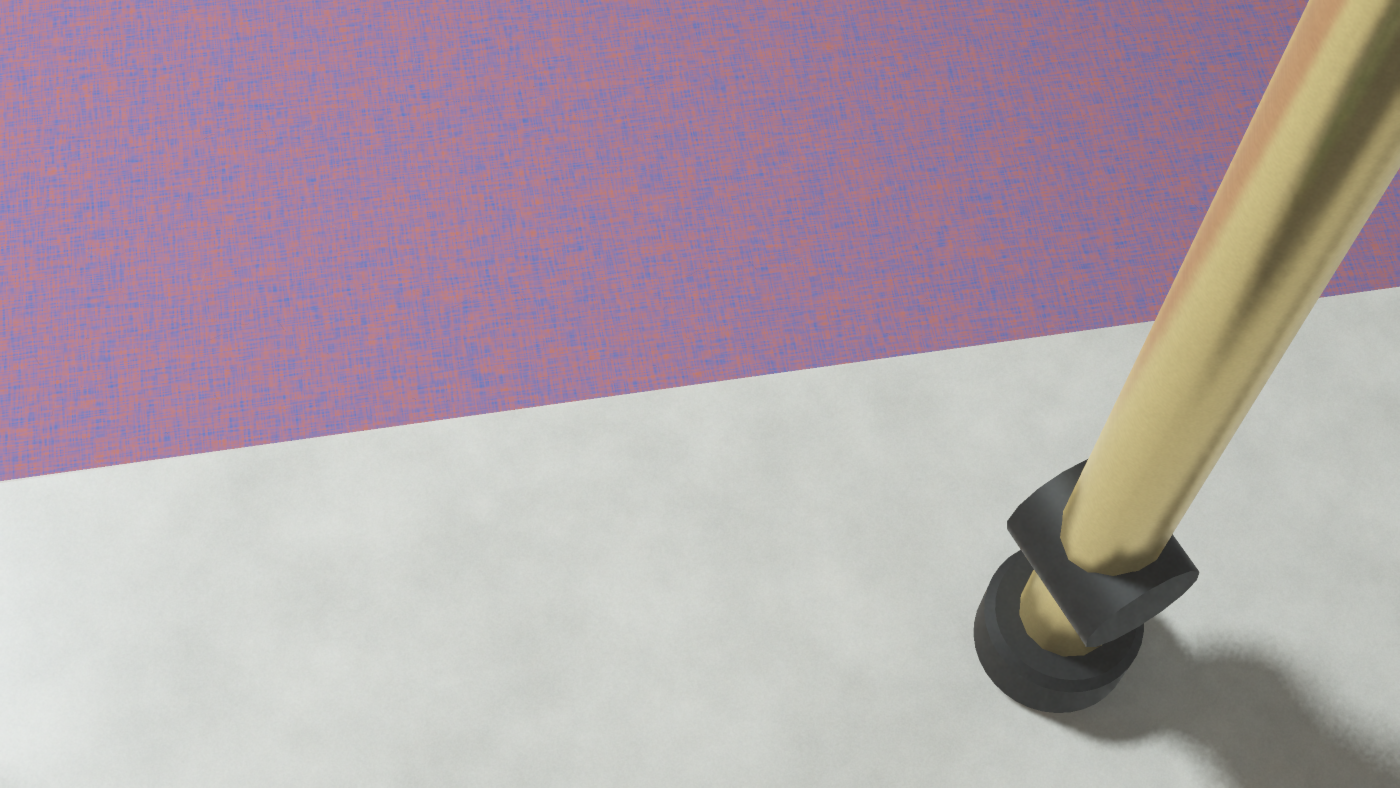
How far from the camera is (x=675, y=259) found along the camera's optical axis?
5.560ft

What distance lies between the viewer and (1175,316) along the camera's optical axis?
59.9cm

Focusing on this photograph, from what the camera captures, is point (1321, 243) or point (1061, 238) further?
point (1061, 238)

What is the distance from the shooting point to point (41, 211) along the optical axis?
1688 millimetres

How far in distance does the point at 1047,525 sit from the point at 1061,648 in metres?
0.08

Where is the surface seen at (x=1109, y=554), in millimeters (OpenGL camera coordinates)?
(152, -60, -731)

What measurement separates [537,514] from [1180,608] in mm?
290

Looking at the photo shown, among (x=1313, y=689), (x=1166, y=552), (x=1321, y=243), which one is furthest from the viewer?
(x=1313, y=689)

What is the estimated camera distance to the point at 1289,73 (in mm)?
493

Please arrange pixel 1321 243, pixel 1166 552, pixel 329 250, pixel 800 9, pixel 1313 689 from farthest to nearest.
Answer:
1. pixel 800 9
2. pixel 329 250
3. pixel 1313 689
4. pixel 1166 552
5. pixel 1321 243

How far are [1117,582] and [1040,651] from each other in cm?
9.0

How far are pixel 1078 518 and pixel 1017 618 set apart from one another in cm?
11.1

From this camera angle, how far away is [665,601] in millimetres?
865

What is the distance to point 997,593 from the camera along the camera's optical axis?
2.743ft

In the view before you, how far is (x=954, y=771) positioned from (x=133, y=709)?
0.35m

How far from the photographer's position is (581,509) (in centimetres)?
88.4

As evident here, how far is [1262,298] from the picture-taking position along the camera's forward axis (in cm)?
56.0

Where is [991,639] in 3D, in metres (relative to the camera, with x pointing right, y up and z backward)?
(0.123, -0.104, -0.830)

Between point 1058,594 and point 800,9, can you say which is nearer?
point 1058,594

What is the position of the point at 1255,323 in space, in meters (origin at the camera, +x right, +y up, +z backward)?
(0.162, 0.021, -0.571)

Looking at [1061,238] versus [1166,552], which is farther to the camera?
[1061,238]

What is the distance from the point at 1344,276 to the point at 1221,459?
88.0 centimetres

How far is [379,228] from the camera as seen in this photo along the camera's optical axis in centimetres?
169.6
